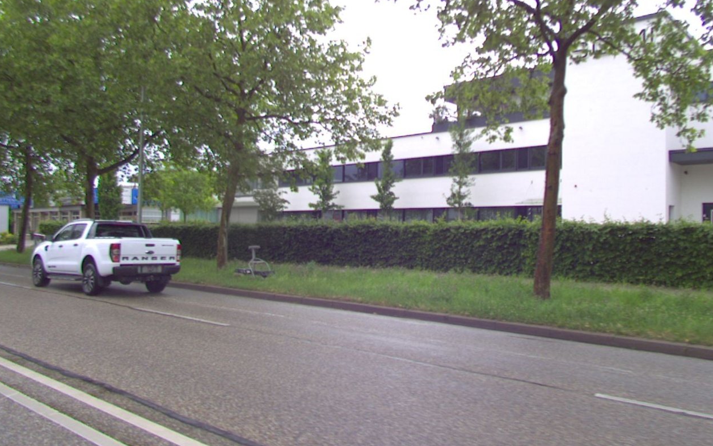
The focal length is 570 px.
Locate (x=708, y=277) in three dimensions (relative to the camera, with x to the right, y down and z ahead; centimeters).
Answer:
(824, 123, 1288)

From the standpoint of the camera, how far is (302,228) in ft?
74.1

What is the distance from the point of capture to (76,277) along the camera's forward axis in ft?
46.7

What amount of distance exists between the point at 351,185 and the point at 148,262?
29911mm

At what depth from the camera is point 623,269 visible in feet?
46.8

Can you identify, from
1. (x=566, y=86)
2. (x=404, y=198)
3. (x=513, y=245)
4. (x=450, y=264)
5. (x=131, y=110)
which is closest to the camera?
(x=566, y=86)

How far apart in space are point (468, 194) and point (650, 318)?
26.0 metres

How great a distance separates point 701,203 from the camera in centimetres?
2567

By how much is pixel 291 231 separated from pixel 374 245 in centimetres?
441

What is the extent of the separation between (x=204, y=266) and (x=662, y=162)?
20826 mm

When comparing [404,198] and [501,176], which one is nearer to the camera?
[501,176]

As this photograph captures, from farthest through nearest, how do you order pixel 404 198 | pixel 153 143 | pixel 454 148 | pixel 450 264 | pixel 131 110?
pixel 404 198, pixel 454 148, pixel 153 143, pixel 131 110, pixel 450 264

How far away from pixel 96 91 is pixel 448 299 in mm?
16089

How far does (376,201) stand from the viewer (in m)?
36.8

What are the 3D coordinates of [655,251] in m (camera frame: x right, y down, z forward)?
(7.42, 0.68, 13.69)

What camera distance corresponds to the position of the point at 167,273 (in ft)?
41.8

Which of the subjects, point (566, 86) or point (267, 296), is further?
point (267, 296)

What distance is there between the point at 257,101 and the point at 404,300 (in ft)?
37.5

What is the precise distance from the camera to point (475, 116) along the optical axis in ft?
115

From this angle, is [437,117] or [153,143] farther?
[437,117]

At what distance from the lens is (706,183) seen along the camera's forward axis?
25509mm

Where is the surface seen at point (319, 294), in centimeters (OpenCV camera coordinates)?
(-83, 161, 1316)

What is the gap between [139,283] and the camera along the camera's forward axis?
12.8 meters
